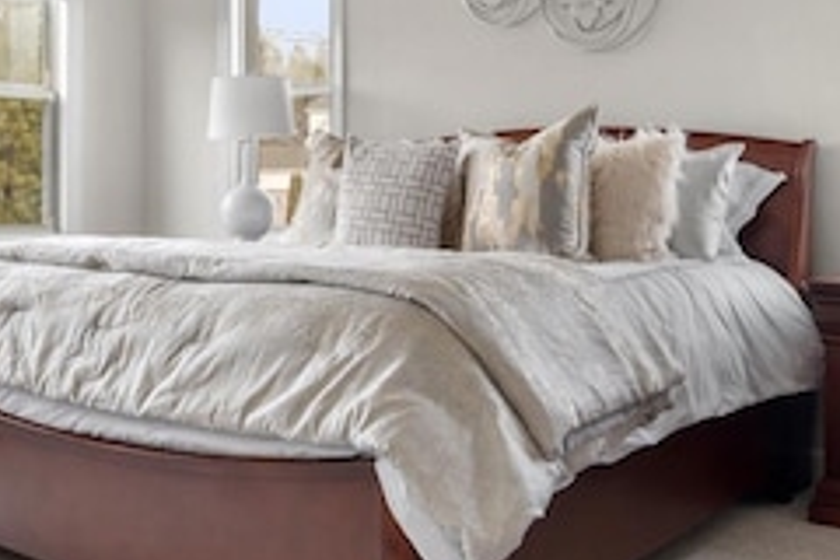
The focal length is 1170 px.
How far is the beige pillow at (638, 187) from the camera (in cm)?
352.7
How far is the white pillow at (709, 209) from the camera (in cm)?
365.4
